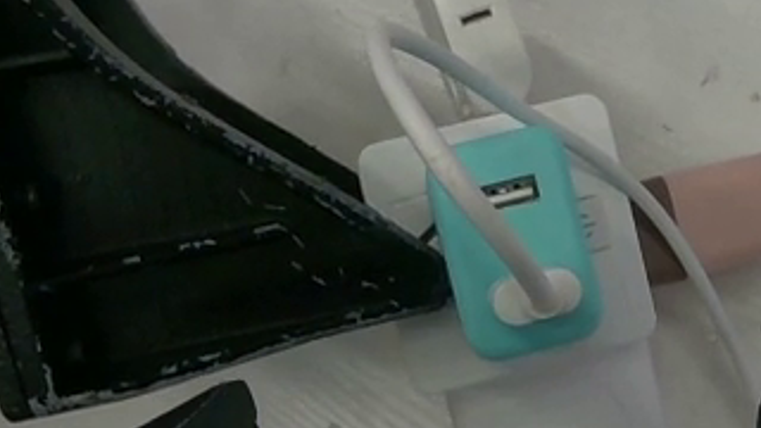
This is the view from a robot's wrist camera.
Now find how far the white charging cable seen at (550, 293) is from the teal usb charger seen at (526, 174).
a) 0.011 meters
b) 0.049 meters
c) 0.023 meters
c) 0.023 meters
